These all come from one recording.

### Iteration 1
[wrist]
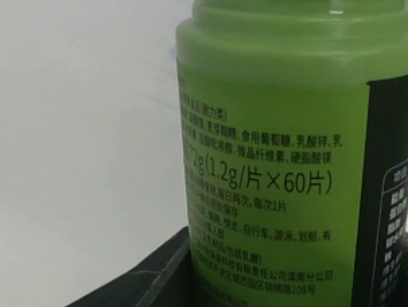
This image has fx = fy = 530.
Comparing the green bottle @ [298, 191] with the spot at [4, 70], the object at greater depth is the spot at [4, 70].
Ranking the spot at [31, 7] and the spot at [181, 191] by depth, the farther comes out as the spot at [31, 7].

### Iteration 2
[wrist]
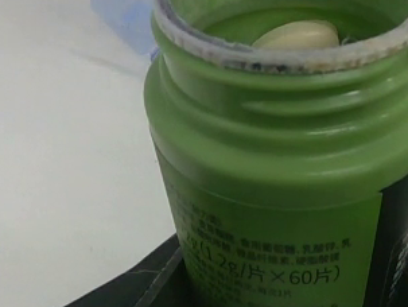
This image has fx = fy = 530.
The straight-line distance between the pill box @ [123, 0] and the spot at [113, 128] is 7.2cm.
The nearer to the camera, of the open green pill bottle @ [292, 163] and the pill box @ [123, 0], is the open green pill bottle.
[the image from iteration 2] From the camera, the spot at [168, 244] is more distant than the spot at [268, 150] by 6.1cm.

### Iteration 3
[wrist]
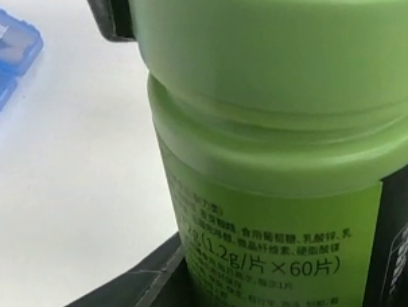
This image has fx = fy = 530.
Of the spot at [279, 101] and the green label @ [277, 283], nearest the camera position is the spot at [279, 101].
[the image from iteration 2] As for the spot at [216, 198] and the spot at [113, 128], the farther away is the spot at [113, 128].
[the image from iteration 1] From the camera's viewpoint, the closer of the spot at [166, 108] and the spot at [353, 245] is the spot at [353, 245].

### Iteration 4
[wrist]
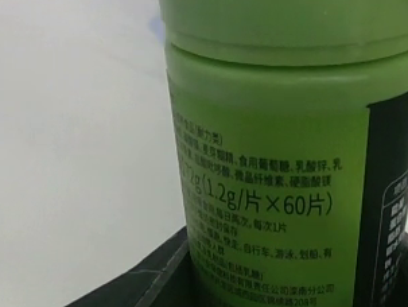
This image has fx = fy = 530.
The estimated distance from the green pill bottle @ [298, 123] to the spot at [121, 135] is 29.8cm.
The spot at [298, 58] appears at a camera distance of 7.5cm.

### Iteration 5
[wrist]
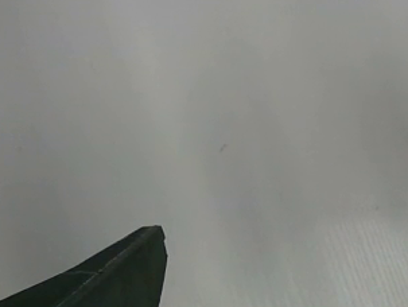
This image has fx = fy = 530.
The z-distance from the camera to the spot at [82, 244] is 32.8cm.
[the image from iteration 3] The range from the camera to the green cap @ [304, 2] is 5.3cm.
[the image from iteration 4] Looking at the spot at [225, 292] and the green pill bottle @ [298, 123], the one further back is the spot at [225, 292].
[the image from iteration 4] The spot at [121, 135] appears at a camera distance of 36.9cm.
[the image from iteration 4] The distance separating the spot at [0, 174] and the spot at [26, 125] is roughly 3.7cm.
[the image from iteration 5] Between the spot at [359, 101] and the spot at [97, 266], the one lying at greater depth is the spot at [359, 101].
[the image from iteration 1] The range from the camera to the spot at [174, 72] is 37.1cm.
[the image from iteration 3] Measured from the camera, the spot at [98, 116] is 33.9cm away.
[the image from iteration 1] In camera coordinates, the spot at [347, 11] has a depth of 8.2cm.
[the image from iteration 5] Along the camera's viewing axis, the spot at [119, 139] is 34.5cm out.
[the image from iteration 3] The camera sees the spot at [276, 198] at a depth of 7.2cm.
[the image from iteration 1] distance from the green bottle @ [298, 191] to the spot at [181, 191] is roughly 25.6cm
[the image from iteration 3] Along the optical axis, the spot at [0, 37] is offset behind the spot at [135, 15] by 25.0cm.
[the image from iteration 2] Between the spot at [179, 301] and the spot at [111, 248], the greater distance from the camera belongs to the spot at [111, 248].
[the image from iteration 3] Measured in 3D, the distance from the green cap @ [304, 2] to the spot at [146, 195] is 28.5cm.
